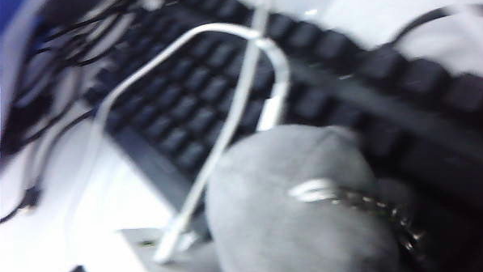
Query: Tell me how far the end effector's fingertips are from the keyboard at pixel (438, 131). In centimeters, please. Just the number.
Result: 9.6
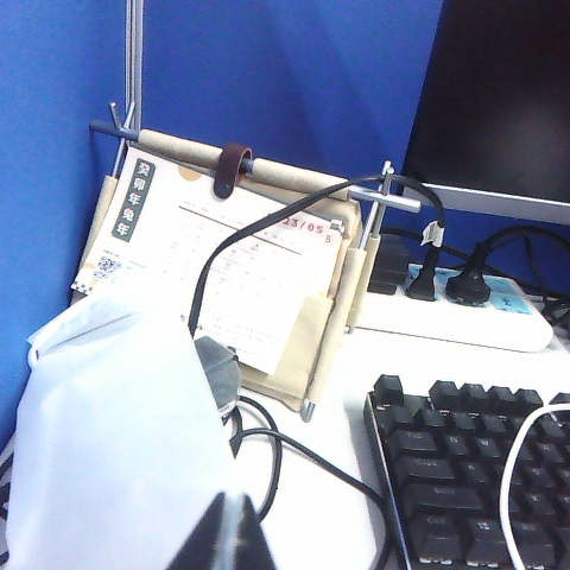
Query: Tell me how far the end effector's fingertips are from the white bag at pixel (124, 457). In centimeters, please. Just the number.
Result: 15.9
